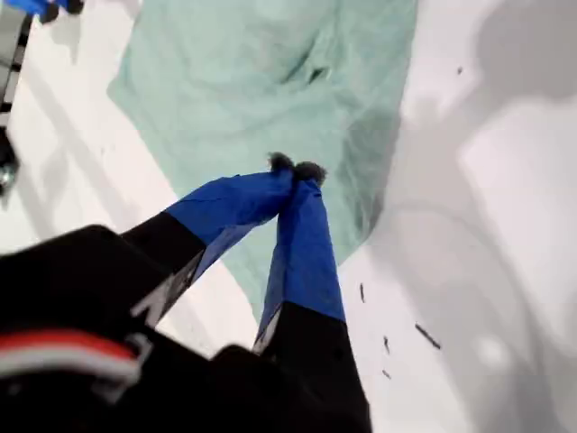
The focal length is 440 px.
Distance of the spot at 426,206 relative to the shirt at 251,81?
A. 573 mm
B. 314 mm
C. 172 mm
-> C
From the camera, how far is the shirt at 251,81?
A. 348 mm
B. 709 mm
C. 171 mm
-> A
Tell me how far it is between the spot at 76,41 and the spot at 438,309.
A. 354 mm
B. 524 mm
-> B
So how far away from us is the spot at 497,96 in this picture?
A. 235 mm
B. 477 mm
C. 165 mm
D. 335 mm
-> A
